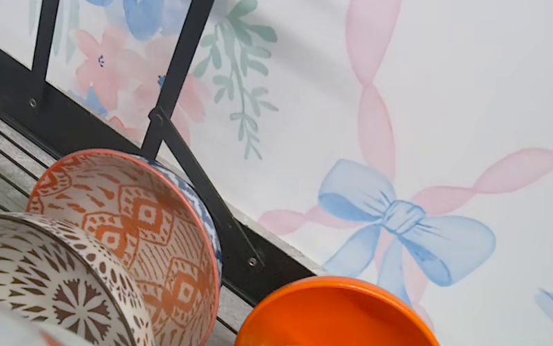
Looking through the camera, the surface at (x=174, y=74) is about 0.283 metres away.
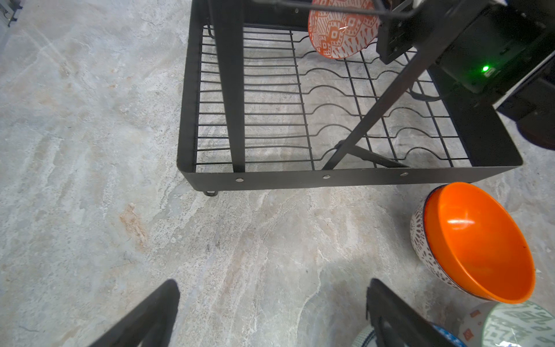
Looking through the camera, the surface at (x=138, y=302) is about 0.203 metres away.
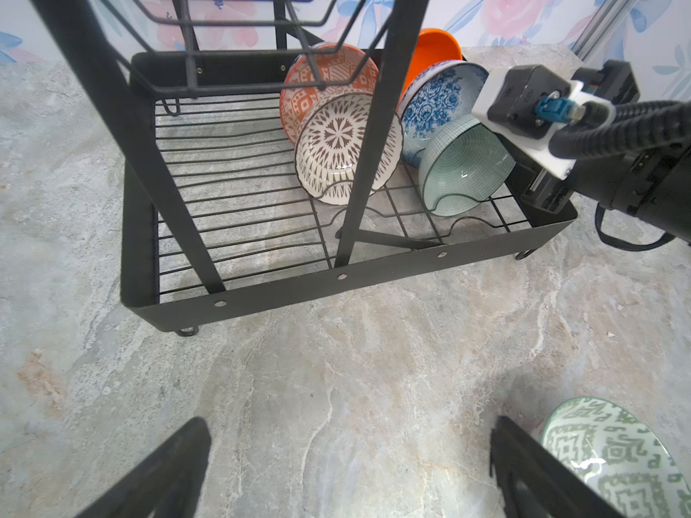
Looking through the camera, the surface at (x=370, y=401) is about 0.254 metres away.
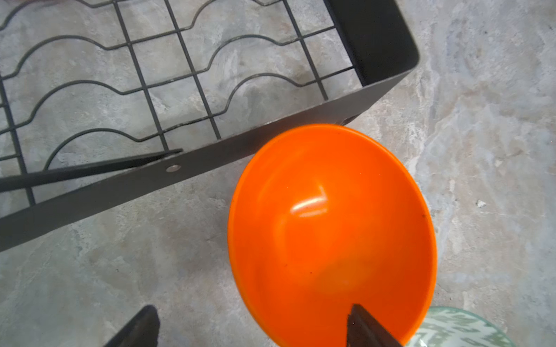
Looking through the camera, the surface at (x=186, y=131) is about 0.183 metres away.
